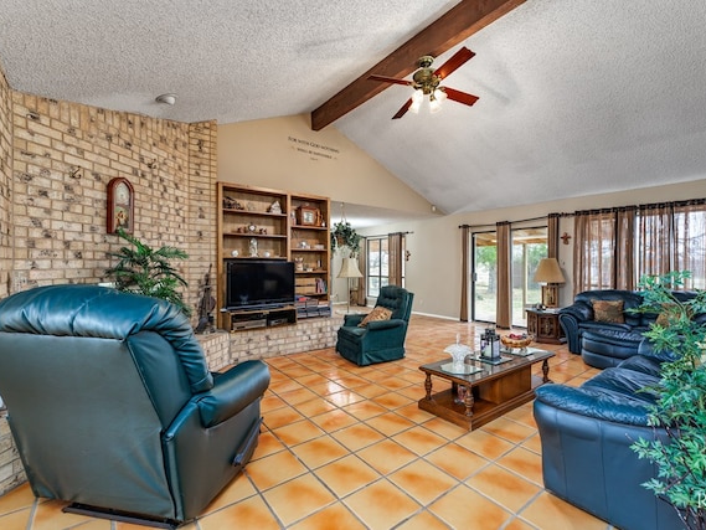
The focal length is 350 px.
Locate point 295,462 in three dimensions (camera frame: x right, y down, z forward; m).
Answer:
(-0.37, 1.30, 2.31)

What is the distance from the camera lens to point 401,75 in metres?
3.71

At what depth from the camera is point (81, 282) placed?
3037 millimetres

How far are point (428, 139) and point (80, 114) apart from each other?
173 inches

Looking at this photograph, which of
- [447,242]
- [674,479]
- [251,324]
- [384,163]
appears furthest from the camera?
[447,242]

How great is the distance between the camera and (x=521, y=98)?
163 inches

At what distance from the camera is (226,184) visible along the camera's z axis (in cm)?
478

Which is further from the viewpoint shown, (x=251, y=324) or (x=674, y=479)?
(x=251, y=324)

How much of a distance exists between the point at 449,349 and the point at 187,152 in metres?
3.93

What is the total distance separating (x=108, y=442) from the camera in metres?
1.63

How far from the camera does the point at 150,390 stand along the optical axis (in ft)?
4.94

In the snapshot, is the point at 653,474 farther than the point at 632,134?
No

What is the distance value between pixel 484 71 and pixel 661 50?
1.59 metres

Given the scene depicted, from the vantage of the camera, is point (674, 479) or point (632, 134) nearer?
point (674, 479)

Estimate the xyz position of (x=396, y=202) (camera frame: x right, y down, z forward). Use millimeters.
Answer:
(900, -1263, 7054)

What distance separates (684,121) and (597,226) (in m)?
2.10

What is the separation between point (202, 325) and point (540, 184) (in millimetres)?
5655

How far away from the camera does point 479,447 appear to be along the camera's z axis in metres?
2.43

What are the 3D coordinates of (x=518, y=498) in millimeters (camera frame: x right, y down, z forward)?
(922, 1298, 1898)

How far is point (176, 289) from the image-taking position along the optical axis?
4379 mm

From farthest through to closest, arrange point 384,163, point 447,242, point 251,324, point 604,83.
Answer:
point 447,242 → point 384,163 → point 251,324 → point 604,83

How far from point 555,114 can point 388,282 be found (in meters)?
6.11

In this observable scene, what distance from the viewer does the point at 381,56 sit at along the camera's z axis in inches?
149
